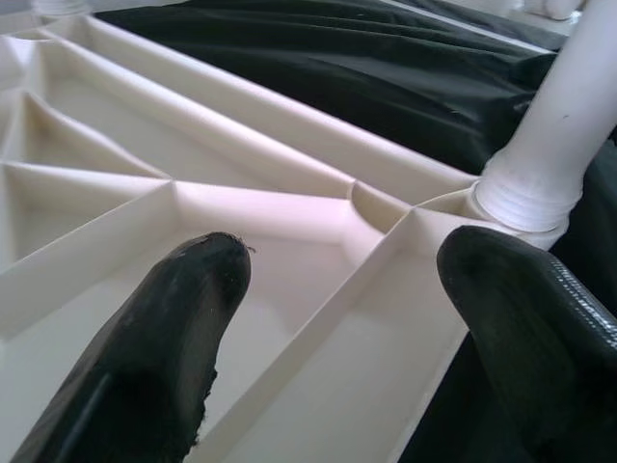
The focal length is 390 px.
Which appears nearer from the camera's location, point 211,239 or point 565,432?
point 565,432

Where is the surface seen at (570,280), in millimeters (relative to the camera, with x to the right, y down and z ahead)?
(45, 8, 66)

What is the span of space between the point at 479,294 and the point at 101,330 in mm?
72

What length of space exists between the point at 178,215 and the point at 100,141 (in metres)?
0.097

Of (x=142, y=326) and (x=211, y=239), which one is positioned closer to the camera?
(x=142, y=326)

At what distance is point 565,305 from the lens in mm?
63

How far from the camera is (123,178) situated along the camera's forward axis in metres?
0.231

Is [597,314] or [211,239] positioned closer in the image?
[597,314]

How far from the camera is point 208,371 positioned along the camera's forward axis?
0.077 metres

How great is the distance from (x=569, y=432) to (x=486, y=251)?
34mm

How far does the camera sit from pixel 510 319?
73 millimetres

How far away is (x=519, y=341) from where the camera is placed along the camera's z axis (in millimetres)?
70

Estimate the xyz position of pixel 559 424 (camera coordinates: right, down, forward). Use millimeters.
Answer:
(40, 31, 62)

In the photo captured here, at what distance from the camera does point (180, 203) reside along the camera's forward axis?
0.236 m

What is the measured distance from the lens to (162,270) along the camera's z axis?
0.071 m

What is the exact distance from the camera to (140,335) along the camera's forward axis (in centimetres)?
5.8

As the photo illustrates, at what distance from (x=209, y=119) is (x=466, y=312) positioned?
26.1 centimetres

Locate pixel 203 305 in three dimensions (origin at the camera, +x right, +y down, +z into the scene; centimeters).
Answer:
(-1.9, 1.3, 7.1)

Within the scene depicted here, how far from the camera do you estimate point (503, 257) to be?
0.076m
